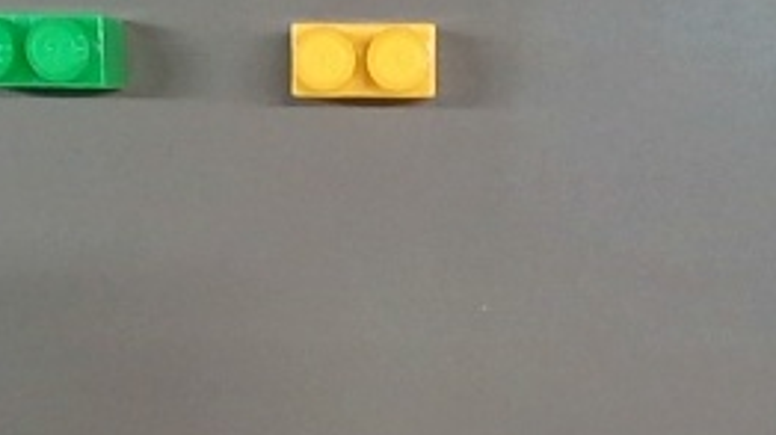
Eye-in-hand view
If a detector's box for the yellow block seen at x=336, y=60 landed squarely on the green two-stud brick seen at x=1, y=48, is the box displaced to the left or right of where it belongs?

Left.

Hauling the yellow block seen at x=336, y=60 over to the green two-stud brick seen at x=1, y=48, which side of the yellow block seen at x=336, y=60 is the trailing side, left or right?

Right.

